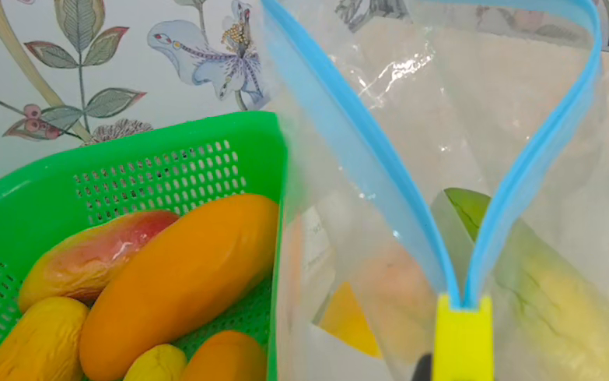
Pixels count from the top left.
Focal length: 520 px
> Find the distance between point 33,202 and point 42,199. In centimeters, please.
around 0.6 cm
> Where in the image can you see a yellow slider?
463,345
